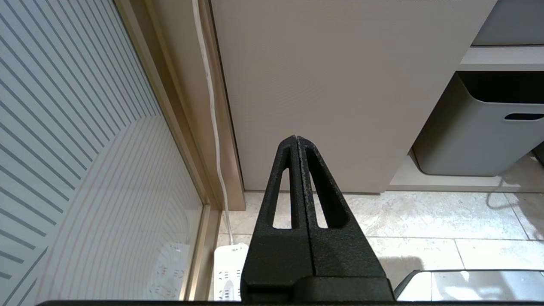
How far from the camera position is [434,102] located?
53.6 centimetres

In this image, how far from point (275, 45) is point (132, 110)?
0.24m

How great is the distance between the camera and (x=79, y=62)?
259mm

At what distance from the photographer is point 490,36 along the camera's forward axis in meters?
0.49

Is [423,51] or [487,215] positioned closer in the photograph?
[423,51]

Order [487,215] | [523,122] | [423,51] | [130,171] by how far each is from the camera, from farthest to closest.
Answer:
1. [487,215]
2. [523,122]
3. [423,51]
4. [130,171]

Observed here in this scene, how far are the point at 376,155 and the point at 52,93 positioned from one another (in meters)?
0.63

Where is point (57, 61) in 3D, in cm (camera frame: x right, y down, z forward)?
(-18.3, -7.8, 23.5)

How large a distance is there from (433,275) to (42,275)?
51.0cm

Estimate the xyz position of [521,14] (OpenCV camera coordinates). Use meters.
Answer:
(0.407, -0.225, 0.456)

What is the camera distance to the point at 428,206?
803 mm

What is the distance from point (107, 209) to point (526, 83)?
3.155ft

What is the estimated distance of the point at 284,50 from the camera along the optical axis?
0.46m

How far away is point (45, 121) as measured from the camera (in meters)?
0.23

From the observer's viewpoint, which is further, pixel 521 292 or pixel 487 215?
pixel 487 215

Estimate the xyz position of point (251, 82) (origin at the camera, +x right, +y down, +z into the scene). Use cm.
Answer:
(-4.0, -12.9, 51.3)

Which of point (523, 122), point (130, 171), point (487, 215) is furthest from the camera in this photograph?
point (487, 215)

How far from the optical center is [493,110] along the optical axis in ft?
1.94

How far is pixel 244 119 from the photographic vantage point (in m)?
0.59

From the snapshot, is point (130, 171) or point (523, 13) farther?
point (523, 13)

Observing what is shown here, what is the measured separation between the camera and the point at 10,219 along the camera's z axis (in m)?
0.20

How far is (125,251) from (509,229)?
93.6cm

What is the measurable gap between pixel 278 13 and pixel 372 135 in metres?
0.34
